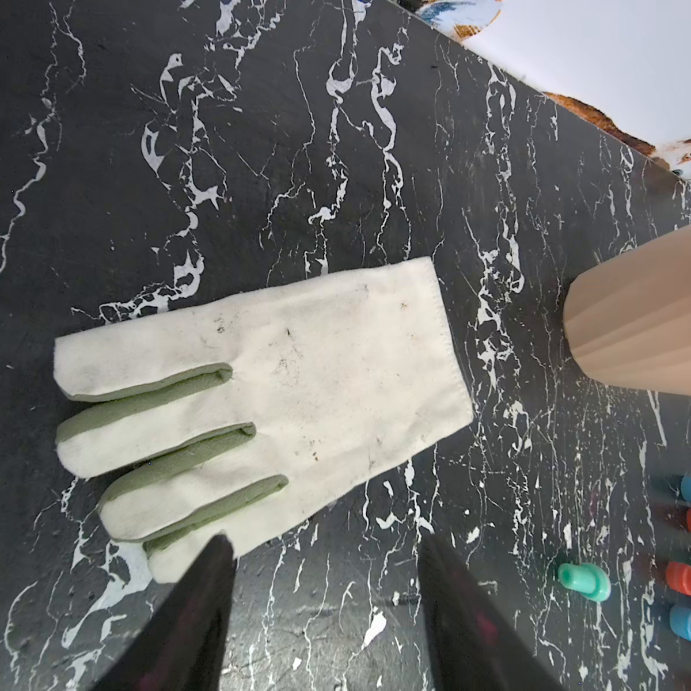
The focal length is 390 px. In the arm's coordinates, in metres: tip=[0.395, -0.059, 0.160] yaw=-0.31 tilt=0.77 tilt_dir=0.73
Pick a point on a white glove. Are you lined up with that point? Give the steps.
White glove: at (269, 382)
Going straight down, the gripper lands at: (223, 476)
Gap right in the image ~ 0.024 m
Gap up in the image ~ 0.050 m
Image right, in the arm's axes = (cos(yaw), sin(yaw)) = (cos(-0.31), sin(-0.31)) = (0.952, -0.305)
Image up, in the arm's axes = (-sin(yaw), cos(yaw)) = (0.305, 0.952)
Move = gap right * image right + gap up * image up = 0.024 * (0.952, -0.305) + 0.050 * (0.305, 0.952) = (0.038, 0.040) m
New position = tip + move = (0.395, -0.059) + (0.038, 0.040) = (0.433, -0.019) m
Distance to move = sqrt(0.038**2 + 0.040**2) = 0.055 m
Lined up (within 0.02 m)? 0.055 >= 0.02, so no
